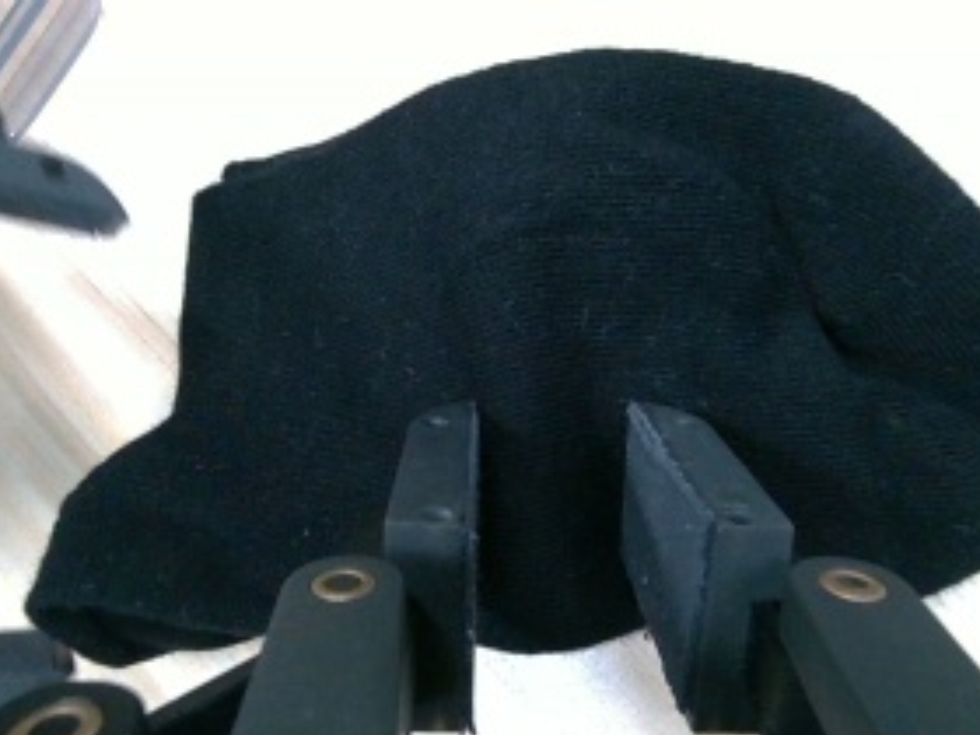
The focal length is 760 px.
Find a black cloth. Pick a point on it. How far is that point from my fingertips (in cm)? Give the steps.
Where the fingertips would meet: at (545, 463), depth ≈ 11.2 cm
Black cloth: at (617, 225), depth ≈ 8.9 cm
Ahead = object depth − fingertip depth = 8.9 − 11.2 = -2.3 cm
Right of the fingertips ≈ 0.7 cm
Down from the fingertips ≈ -2.9 cm
Straight-line distance = √(ahead² + right² + down²) = √((-2.3)² + 0.7² + (-2.9)²) = 3.8 cm
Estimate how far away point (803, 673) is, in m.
0.064
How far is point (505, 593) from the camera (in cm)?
10.4
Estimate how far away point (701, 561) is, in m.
0.072
